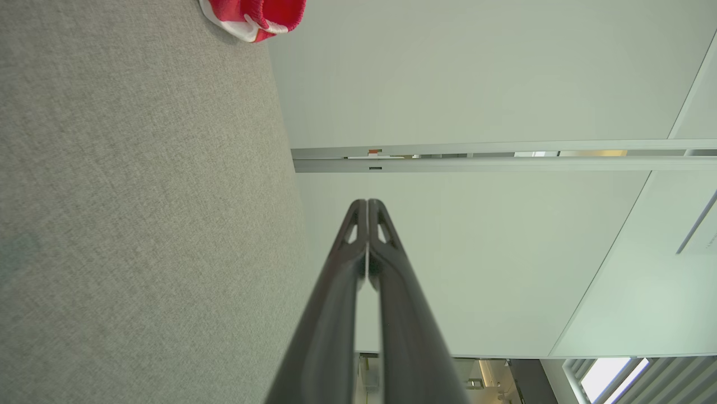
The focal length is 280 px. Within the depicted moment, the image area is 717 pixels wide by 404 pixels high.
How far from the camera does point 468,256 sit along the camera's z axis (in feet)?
3.077

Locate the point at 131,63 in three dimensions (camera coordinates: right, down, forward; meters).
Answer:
(-0.136, -0.078, 0.158)

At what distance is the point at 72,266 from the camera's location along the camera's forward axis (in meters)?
0.127

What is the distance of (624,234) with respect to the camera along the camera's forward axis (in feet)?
2.893

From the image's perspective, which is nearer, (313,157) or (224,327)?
(224,327)

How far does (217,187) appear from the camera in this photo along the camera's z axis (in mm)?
235

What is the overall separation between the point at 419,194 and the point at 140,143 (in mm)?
716

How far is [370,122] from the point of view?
2.272 feet

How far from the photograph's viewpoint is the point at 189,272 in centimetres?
20.1

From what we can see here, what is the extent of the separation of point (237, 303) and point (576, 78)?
0.817 metres

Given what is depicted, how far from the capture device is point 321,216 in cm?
85.9

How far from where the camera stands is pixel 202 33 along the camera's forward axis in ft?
0.723

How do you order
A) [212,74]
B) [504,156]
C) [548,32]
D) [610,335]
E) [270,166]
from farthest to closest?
[610,335] > [504,156] > [548,32] > [270,166] > [212,74]

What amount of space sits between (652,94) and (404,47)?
0.625 meters

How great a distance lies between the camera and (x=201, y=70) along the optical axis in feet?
0.717

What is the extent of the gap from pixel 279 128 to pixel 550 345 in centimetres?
153.9

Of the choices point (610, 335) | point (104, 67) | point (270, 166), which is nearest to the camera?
point (104, 67)

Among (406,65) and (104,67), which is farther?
(406,65)

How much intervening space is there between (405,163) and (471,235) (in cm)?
35.7

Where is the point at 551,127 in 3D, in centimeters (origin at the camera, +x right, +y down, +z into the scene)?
(49.3, -16.6, 68.7)

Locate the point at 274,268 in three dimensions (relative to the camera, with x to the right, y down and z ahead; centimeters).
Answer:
(-10.6, 9.5, 34.2)

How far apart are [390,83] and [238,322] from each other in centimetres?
57.3

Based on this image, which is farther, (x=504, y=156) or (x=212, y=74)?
(x=504, y=156)
